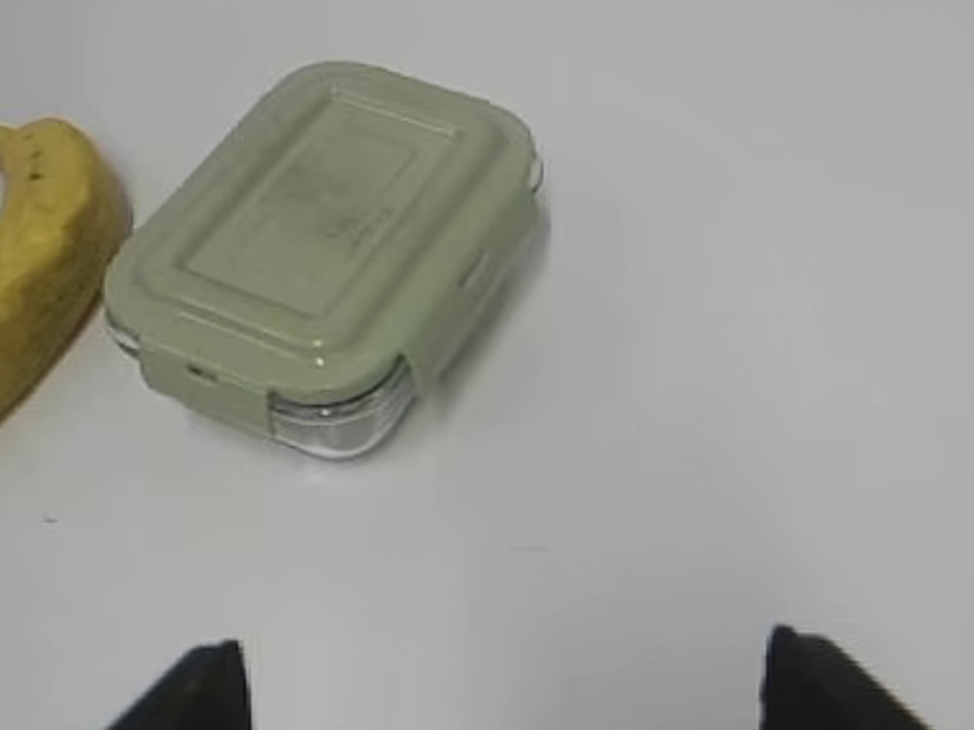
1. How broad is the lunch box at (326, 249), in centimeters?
about 11.0 cm
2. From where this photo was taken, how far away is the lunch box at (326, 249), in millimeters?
about 398 mm
